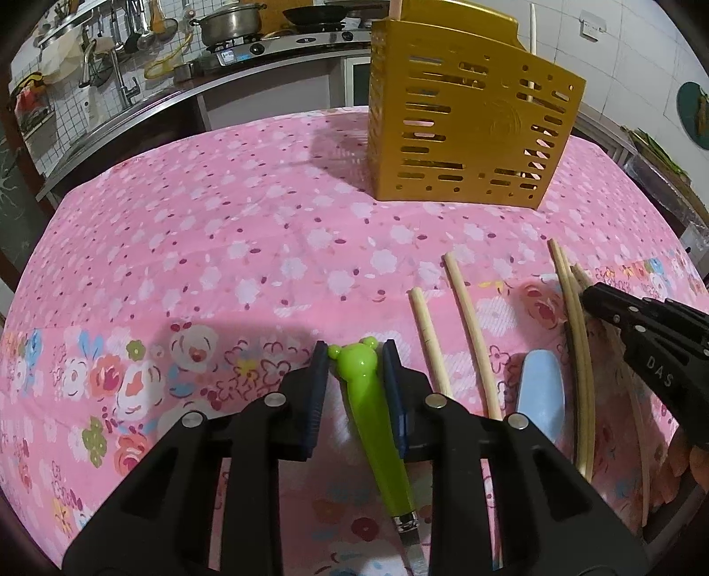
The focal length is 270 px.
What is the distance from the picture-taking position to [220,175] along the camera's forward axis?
218mm

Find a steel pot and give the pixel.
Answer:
(231, 26)

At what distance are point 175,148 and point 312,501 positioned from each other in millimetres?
392

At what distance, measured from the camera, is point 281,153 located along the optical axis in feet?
0.775

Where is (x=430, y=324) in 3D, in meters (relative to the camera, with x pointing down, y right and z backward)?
(0.021, 0.038, -0.132)

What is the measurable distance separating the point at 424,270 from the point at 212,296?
124 millimetres

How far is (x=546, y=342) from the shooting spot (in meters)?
0.127

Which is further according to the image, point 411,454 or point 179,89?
point 179,89

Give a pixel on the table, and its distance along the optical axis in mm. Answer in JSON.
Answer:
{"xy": [221, 247], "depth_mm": 164}

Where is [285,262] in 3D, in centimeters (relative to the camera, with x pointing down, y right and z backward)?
(-1.1, -4.0, -15.8)

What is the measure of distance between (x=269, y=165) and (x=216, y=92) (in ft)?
2.556

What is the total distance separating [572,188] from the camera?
228mm

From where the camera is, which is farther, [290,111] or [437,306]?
[290,111]

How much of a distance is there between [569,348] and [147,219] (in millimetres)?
331

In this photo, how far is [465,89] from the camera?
125 mm

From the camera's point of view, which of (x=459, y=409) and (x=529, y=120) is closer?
(x=459, y=409)

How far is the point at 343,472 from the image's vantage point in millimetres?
94

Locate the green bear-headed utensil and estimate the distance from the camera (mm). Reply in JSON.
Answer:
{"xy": [370, 398], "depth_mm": 104}

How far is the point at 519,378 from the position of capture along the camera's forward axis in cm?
11.7

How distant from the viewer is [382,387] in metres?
0.107
